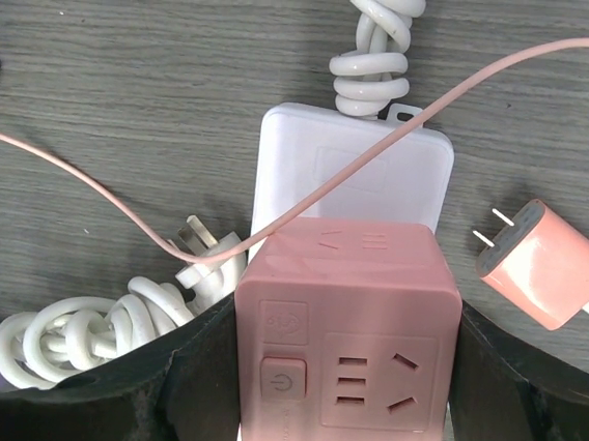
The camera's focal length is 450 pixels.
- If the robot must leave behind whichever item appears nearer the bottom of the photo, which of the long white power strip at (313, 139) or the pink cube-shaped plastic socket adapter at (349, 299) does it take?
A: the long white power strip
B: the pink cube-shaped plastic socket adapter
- A
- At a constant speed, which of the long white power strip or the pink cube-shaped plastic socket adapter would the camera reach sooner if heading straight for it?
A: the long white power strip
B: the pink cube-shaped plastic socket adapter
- B
